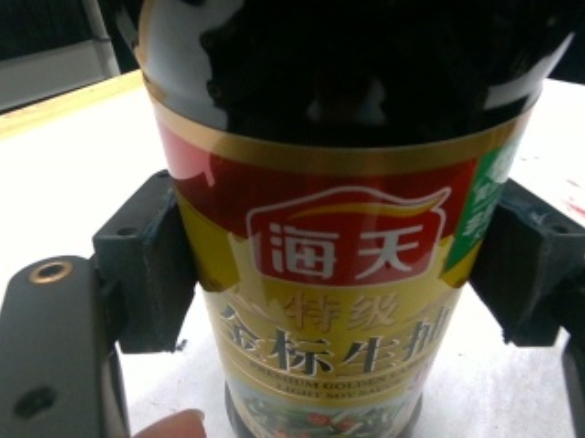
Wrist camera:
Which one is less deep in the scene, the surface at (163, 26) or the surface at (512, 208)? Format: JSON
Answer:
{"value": "surface at (163, 26)"}
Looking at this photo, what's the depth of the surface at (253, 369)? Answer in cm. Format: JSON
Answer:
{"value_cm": 9.1}
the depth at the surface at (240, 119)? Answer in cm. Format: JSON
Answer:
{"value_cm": 5.3}
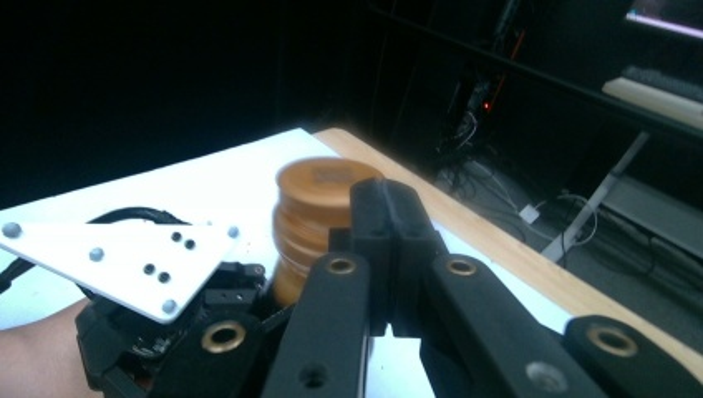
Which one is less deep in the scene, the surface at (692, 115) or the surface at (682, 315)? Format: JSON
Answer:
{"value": "surface at (692, 115)"}
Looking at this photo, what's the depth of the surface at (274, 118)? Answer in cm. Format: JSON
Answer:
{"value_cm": 122.7}
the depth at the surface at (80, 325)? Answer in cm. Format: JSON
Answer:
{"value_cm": 17.4}
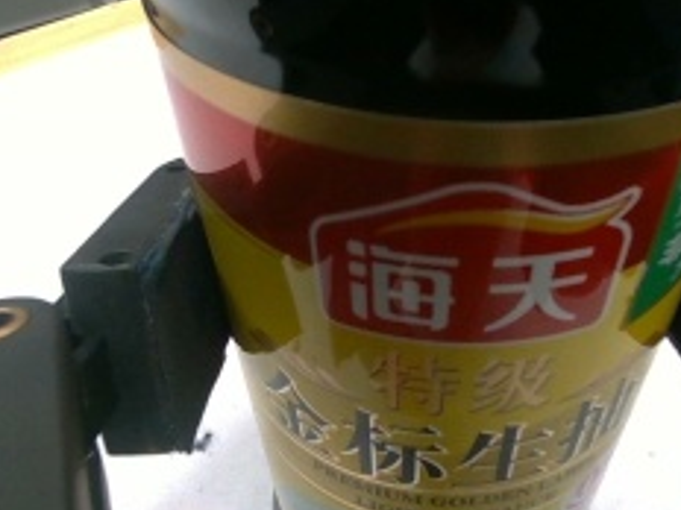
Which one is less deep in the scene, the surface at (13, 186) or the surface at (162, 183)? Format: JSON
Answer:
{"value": "surface at (162, 183)"}
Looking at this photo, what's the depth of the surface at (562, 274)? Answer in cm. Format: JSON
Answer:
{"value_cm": 6.3}
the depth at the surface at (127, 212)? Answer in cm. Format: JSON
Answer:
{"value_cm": 9.1}
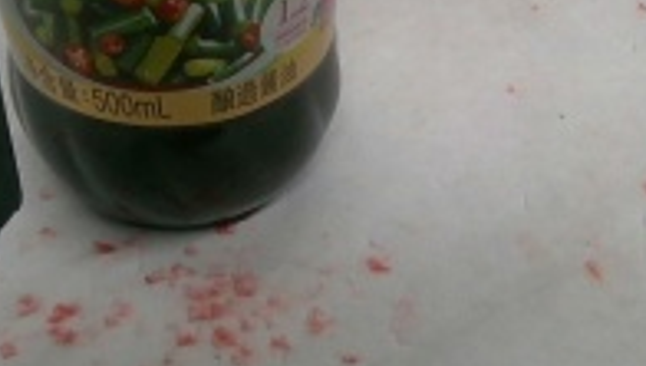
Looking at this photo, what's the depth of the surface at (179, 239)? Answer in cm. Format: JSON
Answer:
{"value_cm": 18.8}
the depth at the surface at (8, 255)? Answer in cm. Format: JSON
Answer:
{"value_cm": 17.9}
